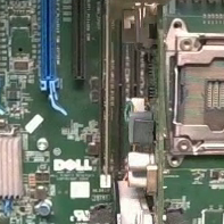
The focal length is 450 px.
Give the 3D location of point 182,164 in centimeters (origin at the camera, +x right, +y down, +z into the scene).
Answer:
(5.0, 3.7, 32.0)

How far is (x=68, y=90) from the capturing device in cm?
30.8

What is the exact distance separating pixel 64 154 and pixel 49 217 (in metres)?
0.047

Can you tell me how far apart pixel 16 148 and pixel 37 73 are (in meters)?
0.053

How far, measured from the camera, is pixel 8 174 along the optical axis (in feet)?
1.010

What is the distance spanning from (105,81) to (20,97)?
60 millimetres

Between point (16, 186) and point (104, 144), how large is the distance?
0.220ft

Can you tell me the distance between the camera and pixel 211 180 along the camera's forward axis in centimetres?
32.3

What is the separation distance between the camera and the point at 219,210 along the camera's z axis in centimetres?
32.6

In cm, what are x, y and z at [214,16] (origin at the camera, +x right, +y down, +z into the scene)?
(7.0, -6.6, 30.5)

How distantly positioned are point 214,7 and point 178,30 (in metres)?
0.029

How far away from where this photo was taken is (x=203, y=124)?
31.3cm

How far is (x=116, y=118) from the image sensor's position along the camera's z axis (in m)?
0.307

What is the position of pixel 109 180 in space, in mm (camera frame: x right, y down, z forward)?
(-2, 45, 301)

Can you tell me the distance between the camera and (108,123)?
1.008 feet

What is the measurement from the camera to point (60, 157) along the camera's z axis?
31.5 cm

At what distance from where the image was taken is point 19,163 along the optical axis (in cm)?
31.0
